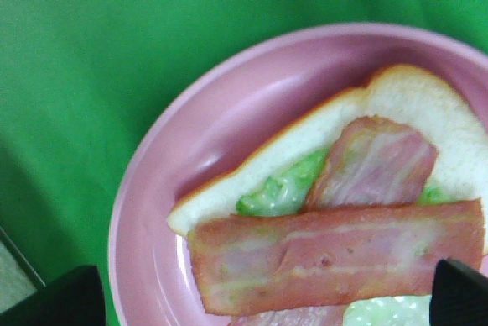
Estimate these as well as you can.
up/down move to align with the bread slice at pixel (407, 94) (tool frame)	4.6 centimetres up
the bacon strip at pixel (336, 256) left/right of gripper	right
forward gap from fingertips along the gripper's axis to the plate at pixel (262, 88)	7.9 centimetres
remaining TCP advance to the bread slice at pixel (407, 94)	6.7 centimetres
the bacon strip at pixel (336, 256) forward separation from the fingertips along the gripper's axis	5.4 centimetres
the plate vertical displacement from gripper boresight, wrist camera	4.7 centimetres up
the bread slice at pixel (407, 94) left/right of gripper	right
